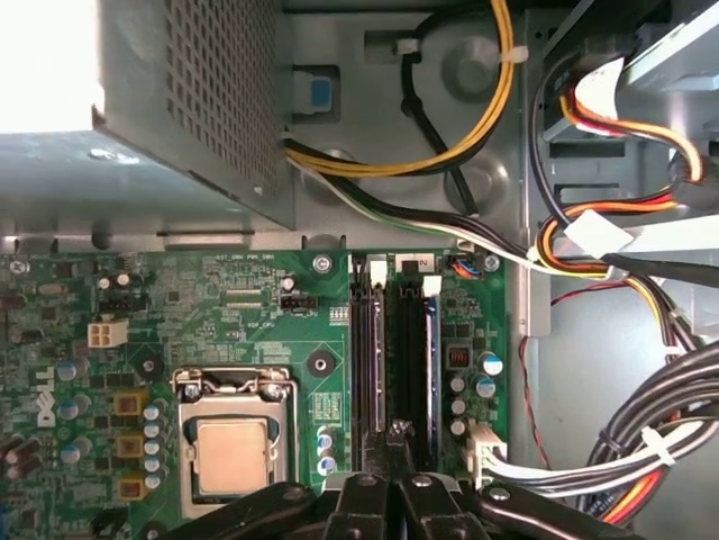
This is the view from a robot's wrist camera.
farther object (point (407,518) | point (449,368)): point (449,368)
range point (407,518) to point (521,333): 120 mm
point (218,444) depth from viewpoint: 187 mm
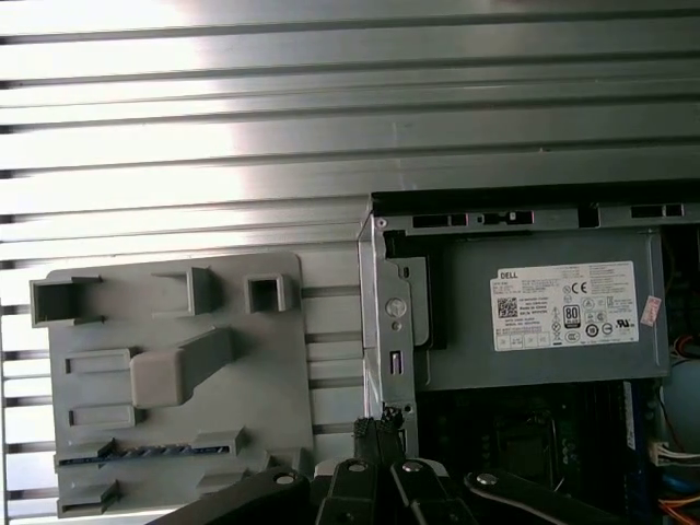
farther object (point (143,240) | point (532,211)): point (143,240)
range point (185,158) to point (532,211): 295 mm
point (272,121) depth from viewpoint: 383 mm
